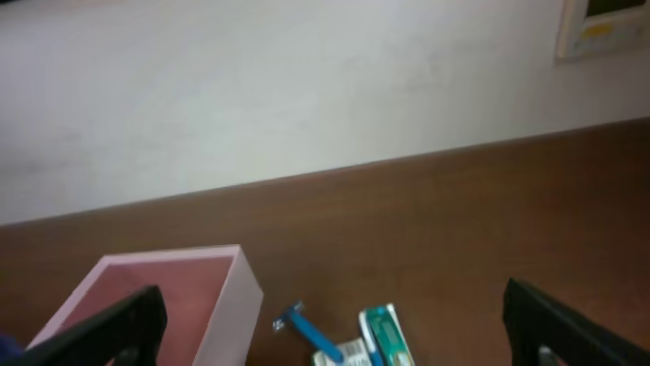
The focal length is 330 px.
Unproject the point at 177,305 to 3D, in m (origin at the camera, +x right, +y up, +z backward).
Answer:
(-0.193, -0.165, -0.437)

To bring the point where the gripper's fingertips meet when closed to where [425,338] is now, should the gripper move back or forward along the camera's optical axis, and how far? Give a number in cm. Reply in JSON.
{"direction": "forward", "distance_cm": 24.4}

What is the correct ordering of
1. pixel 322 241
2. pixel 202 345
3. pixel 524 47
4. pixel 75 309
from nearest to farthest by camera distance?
pixel 202 345
pixel 75 309
pixel 322 241
pixel 524 47

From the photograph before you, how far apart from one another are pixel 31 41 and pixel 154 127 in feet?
0.728

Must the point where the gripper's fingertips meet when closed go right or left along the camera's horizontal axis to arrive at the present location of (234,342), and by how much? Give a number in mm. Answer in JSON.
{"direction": "left", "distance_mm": 90}

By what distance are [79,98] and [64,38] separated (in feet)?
0.332

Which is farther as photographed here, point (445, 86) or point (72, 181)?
point (72, 181)

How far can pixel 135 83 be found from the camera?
57.2 centimetres

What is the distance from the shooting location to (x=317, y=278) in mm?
432

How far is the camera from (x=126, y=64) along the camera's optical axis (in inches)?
21.80

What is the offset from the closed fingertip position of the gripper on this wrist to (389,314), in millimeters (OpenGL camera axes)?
(74, -111, -266)

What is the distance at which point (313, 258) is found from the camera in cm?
46.2

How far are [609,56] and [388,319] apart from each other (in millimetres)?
554

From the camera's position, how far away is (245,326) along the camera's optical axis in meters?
0.366

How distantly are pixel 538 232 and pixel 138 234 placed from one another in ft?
2.099

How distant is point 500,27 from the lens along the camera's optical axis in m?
0.509

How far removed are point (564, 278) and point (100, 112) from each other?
0.755m

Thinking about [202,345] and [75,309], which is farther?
[75,309]

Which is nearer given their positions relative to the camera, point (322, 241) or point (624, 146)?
point (322, 241)

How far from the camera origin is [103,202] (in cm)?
70.9

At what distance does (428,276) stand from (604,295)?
175 mm

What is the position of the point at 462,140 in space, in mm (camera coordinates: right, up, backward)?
(264, 77, -617)

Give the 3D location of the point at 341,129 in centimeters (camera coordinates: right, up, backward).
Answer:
(3.6, 9.6, -61.0)

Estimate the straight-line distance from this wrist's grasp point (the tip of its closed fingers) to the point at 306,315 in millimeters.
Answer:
320

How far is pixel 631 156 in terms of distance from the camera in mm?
509

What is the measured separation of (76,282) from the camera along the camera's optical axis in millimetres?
521

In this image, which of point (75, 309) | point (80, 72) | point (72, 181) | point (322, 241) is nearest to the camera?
point (75, 309)
